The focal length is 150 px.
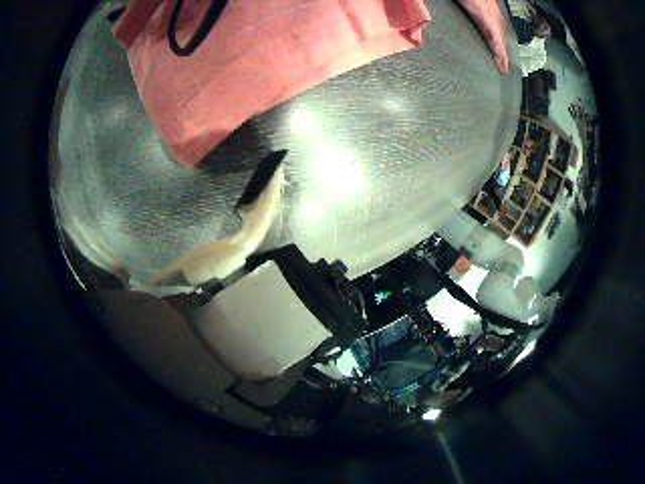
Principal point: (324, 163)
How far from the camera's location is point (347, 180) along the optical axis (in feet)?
0.327

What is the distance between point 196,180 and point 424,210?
217 mm

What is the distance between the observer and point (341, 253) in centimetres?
13.4

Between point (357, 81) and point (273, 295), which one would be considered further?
point (273, 295)

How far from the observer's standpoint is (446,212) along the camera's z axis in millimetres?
199

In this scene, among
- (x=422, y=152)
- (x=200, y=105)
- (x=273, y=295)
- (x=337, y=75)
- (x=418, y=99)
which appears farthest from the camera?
(x=273, y=295)

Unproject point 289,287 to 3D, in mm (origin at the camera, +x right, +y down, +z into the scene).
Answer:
(-39, 137, 136)

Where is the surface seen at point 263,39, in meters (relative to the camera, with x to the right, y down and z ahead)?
(-0.025, -0.050, 0.048)

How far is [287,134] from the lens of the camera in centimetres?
7.5

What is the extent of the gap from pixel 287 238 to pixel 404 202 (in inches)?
4.33

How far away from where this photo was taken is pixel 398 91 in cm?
8.6

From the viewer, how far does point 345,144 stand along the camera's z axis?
8.8cm

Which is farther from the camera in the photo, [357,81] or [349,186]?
[349,186]

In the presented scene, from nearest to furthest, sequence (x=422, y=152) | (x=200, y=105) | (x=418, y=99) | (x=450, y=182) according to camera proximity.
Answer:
(x=200, y=105) → (x=418, y=99) → (x=422, y=152) → (x=450, y=182)

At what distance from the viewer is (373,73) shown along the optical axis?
76 millimetres

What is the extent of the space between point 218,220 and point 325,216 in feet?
0.238

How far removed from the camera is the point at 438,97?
0.099 metres

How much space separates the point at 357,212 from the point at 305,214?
4.3cm

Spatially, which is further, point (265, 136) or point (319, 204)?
point (319, 204)

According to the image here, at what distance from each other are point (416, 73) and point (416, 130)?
0.041m

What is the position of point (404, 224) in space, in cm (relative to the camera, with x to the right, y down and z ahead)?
(9.0, 7.0, 15.4)

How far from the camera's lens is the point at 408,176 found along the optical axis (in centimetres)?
12.0

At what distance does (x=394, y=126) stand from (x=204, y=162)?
0.115 m
